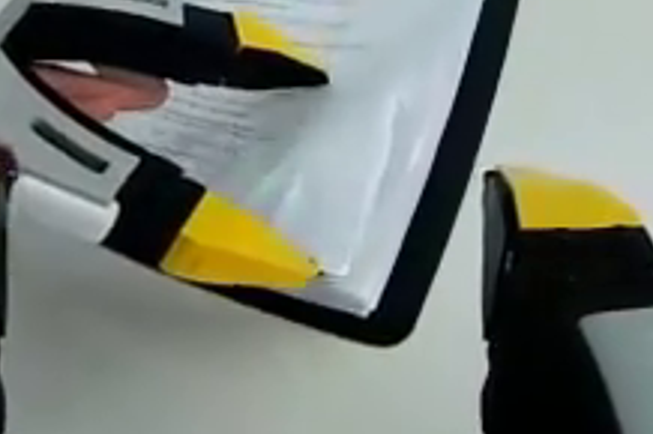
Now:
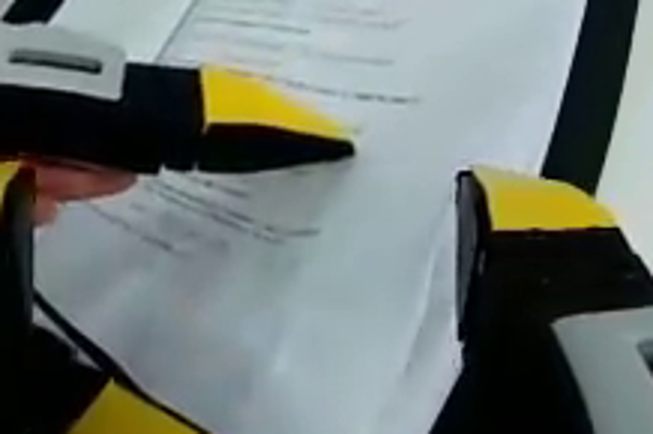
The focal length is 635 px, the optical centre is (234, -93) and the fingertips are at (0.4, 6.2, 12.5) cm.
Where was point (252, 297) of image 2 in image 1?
[260, 175]
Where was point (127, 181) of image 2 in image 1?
[163, 98]
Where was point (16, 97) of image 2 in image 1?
[111, 18]
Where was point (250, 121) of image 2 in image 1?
[267, 47]
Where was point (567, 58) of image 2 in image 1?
[469, 35]
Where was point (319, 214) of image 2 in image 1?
[304, 123]
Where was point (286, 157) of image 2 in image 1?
[284, 80]
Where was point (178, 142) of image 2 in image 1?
[215, 61]
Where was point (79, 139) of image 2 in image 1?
[147, 54]
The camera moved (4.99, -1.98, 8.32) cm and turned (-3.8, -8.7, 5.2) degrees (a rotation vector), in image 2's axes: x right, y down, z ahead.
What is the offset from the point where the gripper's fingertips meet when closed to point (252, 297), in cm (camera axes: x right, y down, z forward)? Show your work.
Match in image 1: (260, 175)
Lens distortion: too large to triangulate
Depth: about 15.2 cm
Right of the camera: about 0.5 cm
Down from the camera: about 10.8 cm
From the fingertips = (right, down, depth) - fingertips = (0.5, 10.8, 15.2) - (0.4, 6.2, 12.5) = (0.1, 4.6, 2.7) cm
Between the fingers? no
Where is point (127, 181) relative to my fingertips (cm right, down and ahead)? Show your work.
Match in image 1: (163, 98)
Lens distortion: noticeable, but triangulation still works here
Without the rotation = (163, 98) rotated by (3.8, 8.7, -5.2) degrees = (275, 53)
Shift in x = 275 - 127 = 148 px
Pixels from centre = 275 - 234 = 41 px
Depth = (focal length * move right - pixels from centre * move ahead) / shift = (635 * 4.99 - 41 * 8.32) / 148 = (3168.65 - 341.12) / 148 = 2827.53 / 148 = 19.1 cm
Right of the camera: about -3.5 cm
Down from the camera: about 8.9 cm
From the fingertips = (right, down, depth) - fingertips = (-3.5, 8.9, 19.1) - (0.4, 6.2, 12.5) = (-3.9, 2.7, 6.6) cm
Between the fingers? no
